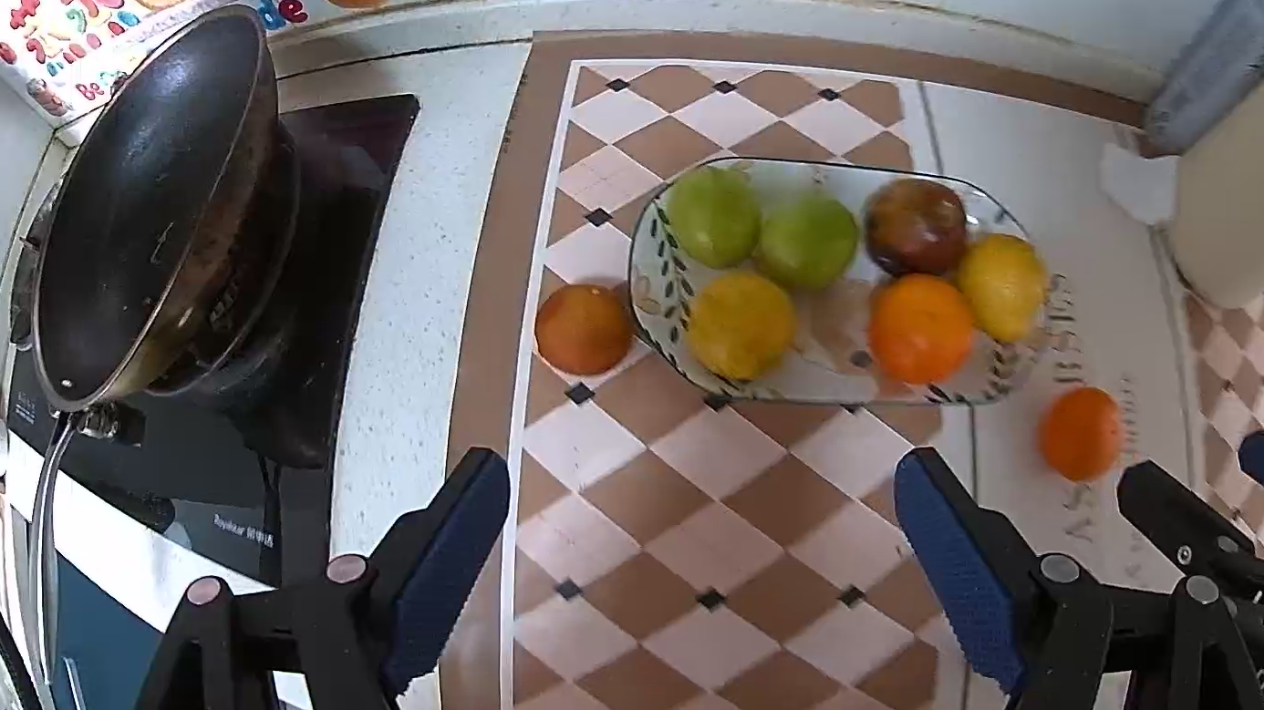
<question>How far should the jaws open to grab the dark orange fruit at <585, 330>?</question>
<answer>~5.6 centimeters</answer>
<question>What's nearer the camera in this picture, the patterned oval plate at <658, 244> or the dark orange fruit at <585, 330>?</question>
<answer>the dark orange fruit</answer>
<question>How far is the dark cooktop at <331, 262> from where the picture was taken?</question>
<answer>~35.5 centimeters</answer>
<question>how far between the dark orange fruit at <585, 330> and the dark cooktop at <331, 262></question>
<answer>~22.7 centimeters</answer>
